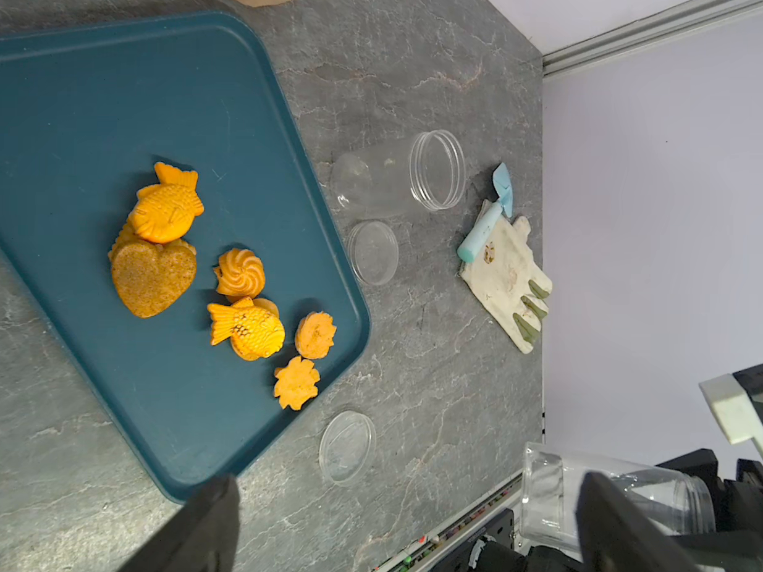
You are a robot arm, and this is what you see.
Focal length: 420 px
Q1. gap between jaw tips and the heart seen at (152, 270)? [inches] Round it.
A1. about 9 inches

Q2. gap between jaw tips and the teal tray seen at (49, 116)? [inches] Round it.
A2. about 12 inches

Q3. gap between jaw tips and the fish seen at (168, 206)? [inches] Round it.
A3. about 10 inches

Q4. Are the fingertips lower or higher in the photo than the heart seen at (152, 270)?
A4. lower

